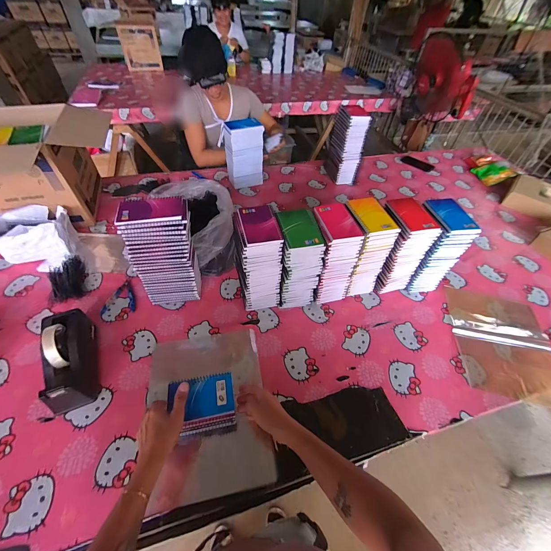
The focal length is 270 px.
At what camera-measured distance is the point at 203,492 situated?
52.0 centimetres

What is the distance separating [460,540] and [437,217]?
1.497m

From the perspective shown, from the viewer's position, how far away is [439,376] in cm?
67.0

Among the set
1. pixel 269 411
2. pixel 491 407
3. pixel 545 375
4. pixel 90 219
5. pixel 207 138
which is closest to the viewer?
pixel 269 411

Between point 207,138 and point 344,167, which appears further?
point 207,138

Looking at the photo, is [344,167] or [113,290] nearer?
[113,290]

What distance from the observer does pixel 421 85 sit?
1.579m

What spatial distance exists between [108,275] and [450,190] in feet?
4.940

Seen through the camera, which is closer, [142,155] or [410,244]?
[410,244]

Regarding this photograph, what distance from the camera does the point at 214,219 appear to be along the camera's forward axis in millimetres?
773

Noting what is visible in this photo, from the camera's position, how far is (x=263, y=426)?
508mm

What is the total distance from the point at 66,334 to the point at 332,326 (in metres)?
0.642

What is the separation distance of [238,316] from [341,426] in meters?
0.370

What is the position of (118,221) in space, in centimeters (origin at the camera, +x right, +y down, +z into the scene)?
(-32.6, -11.4, 55.8)

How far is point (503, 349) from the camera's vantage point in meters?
0.719

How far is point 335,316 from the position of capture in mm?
766

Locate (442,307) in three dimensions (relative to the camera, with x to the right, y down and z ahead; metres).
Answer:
(0.513, 0.098, 0.803)

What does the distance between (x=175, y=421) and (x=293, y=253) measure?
1.298 feet

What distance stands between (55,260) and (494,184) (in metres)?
1.856

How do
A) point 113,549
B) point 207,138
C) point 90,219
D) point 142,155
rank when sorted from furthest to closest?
point 142,155 → point 207,138 → point 90,219 → point 113,549

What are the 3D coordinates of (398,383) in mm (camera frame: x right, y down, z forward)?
(303, 264, 651)

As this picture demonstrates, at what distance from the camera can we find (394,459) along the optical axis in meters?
1.260

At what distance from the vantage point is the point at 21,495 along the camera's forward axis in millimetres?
497
